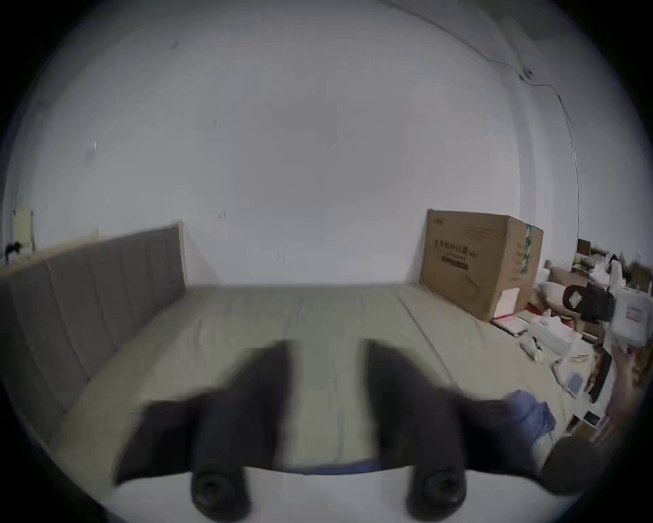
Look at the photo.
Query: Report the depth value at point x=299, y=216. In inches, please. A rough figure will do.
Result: 40 inches
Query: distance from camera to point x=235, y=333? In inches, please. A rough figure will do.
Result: 24 inches
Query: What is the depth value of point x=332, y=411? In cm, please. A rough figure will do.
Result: 35 centimetres
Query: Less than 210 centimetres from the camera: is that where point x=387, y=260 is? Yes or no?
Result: yes
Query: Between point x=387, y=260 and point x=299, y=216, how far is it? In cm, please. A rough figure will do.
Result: 60 centimetres
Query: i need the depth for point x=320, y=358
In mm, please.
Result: 525 millimetres
